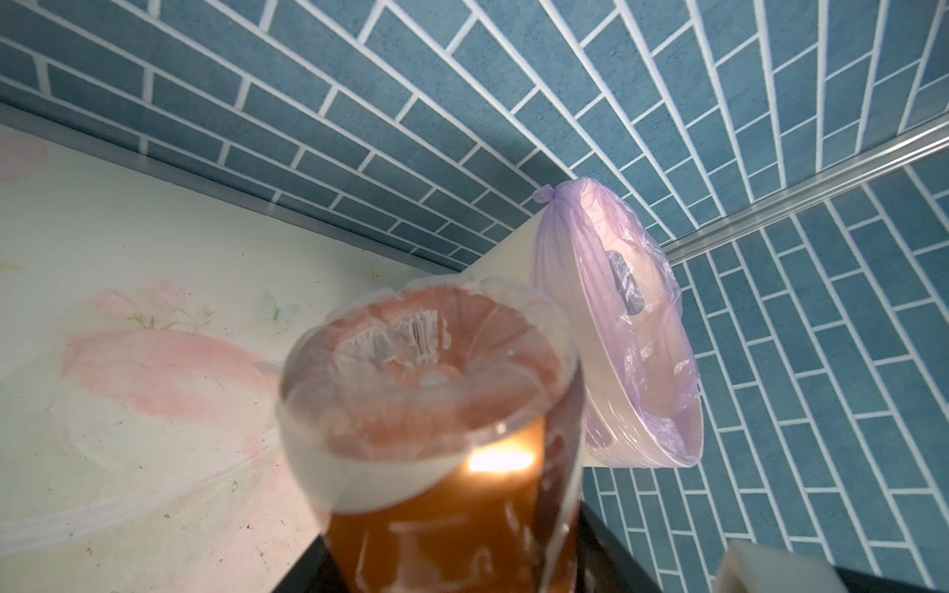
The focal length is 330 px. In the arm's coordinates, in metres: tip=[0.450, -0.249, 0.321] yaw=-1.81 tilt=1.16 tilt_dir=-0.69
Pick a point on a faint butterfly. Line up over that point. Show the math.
Faint butterfly: at (281, 316)
Spot straight below the gripper: (213, 510)
Offset right in the image ≈ 0.010 m
Offset up in the image ≈ 0.182 m
Image right, in the arm's axes = (cos(yaw), sin(yaw)) = (cos(-1.81), sin(-1.81)) = (-0.237, -0.972)
Image up, in the arm's axes = (-sin(yaw), cos(yaw)) = (0.972, -0.237)
Move = offset right × image right + offset up × image up = 0.010 × (-0.237, -0.972) + 0.182 × (0.972, -0.237) = (0.175, -0.053) m
New position = tip + move = (0.450, -0.249) + (0.175, -0.053) = (0.625, -0.302) m
Length of the move = √(0.175² + (-0.053)²) = 0.183 m
Lined up before the move (within 0.02 m)? 0.183 ≥ 0.02, so no
